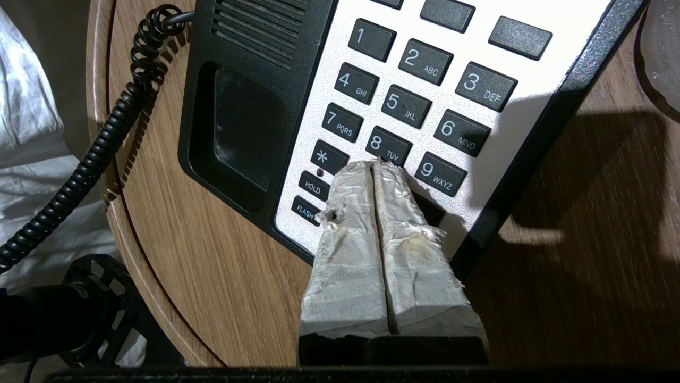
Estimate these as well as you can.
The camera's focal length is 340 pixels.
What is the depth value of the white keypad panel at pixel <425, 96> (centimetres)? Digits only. 11.2
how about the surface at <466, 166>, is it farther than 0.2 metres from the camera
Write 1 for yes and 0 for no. 0
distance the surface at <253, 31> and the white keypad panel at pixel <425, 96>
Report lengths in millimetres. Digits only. 76
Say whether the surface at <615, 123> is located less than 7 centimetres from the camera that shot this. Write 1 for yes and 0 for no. 0
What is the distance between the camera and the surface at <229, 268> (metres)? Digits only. 0.226
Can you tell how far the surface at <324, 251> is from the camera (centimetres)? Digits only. 8.6
